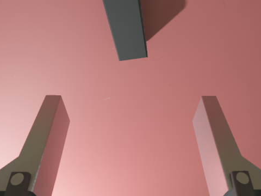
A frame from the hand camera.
Answer this for the image: the block at <127, 28> closer to the camera than point <17, 63>? Write 1 for yes and 0 for no.
Answer:
1
Range to point <18, 35>?
Answer:
About 19.1 centimeters.
Now find how far point <18, 35> is from the block at <127, 28>.
Answer:
Close to 10.0 centimeters.
At what distance from the camera does point <118, 76> appear?
Answer:
I'd estimate 22.9 centimeters.
Which object, point <53, 66> or point <229, 113>, has more distance to the camera?
Answer:
Point <229, 113> is the more distant one.
What depth does the camera see point <163, 103> at?
Answer:
Close to 26.3 centimeters.
Quick one: depth of point <152, 57>?
Answer:
Its depth is about 21.0 centimeters.
Now find how far point <118, 76> is from point <152, 57>.
Answer:
Somewhere around 4.2 centimeters.
